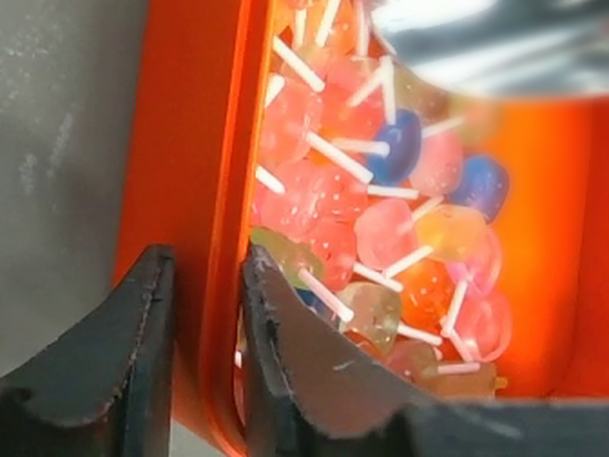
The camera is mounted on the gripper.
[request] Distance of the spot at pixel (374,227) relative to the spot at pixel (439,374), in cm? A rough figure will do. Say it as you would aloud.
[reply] five centimetres
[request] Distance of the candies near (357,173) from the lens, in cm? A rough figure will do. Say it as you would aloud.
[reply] twenty centimetres
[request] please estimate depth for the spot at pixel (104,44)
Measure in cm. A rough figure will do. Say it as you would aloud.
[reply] seventeen centimetres
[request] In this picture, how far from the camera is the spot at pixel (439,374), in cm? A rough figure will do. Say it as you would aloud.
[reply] twenty-two centimetres
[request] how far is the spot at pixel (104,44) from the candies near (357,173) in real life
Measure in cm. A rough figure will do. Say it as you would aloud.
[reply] eight centimetres
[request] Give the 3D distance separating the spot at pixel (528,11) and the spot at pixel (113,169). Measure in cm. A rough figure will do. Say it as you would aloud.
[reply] eleven centimetres
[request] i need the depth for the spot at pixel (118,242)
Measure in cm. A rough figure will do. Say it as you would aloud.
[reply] seventeen centimetres
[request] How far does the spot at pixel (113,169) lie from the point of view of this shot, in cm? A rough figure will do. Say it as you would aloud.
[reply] seventeen centimetres
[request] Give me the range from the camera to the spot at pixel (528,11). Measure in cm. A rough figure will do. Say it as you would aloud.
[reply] nineteen centimetres
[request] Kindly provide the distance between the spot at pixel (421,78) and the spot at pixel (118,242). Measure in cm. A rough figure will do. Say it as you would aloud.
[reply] ten centimetres
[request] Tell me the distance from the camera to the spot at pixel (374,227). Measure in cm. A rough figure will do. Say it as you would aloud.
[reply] twenty-one centimetres
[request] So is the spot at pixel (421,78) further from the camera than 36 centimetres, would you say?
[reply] no
